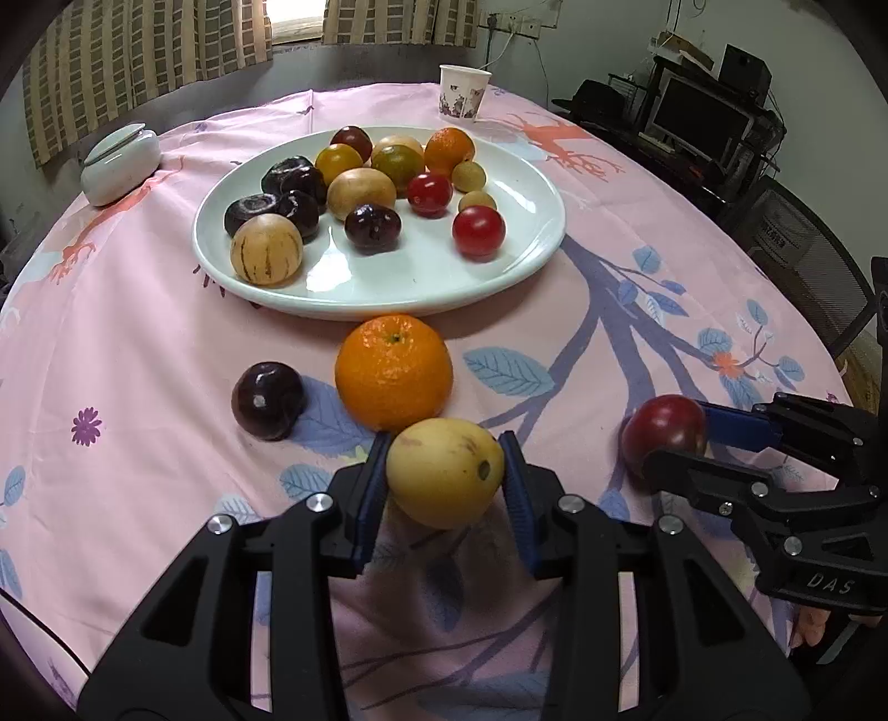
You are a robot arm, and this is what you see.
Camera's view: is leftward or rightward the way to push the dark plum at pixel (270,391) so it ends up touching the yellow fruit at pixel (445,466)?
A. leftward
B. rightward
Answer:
B.
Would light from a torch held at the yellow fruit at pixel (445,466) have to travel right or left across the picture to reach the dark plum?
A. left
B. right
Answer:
A.
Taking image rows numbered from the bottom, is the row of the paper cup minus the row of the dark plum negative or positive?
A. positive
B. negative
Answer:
A.
